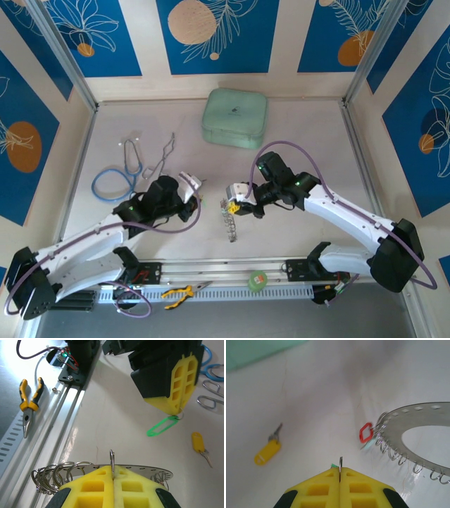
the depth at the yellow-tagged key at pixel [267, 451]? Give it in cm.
approx. 22.3 centimetres
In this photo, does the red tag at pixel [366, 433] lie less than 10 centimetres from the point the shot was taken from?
no
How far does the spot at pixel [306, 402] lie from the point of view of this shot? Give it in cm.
approx. 27.3 centimetres
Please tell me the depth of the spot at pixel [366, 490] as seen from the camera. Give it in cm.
approx. 7.2 centimetres
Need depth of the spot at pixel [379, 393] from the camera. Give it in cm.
approx. 29.2 centimetres
